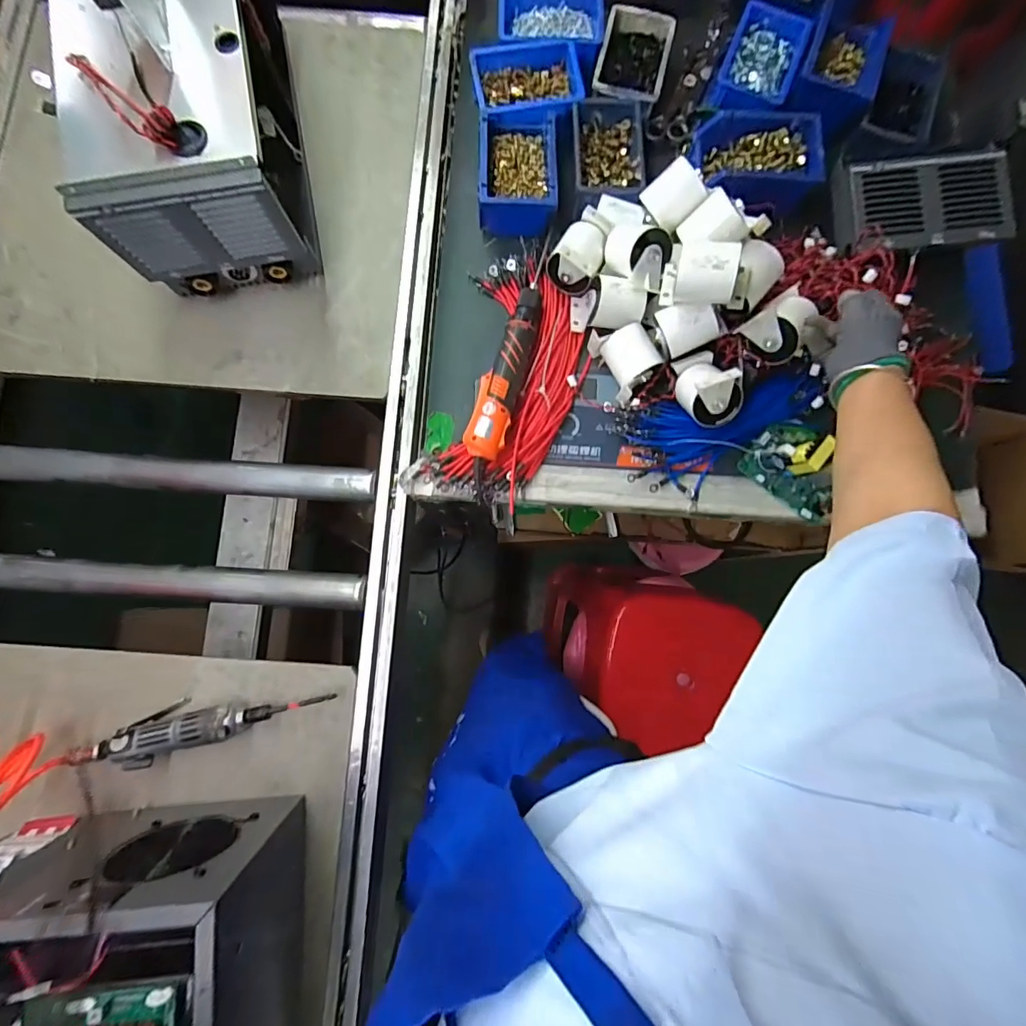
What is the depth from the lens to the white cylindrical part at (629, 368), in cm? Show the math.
Edge pixels: (598, 338), (628, 402)
Physical span across the line of sight ≈ 9.1 cm
Span in the image = √((628 - 598)² + (402 - 338)²) = 71 px
Focal length ≈ 480 px
Distance = focal length × physical span / span in the image = 480 × 9.1 / 71 = 61.5 cm
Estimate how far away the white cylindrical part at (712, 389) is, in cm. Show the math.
Edge pixels: (707, 350), (707, 427)
Physical span across the line of sight ≈ 9.6 cm
Span in the image = 427 - 350 = 77 px
Distance = focal length × physical span / span in the image = 480 × 9.6 / 77 = 59.8 cm
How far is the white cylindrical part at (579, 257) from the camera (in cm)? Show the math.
Edge pixels: (598, 227), (558, 288)
Physical span across the line of sight ≈ 9.4 cm
Span in the image = √((598 - 558)² + (288 - 227)²) = 73 px
Distance = focal length × physical span / span in the image = 480 × 9.4 / 73 = 61.8 cm
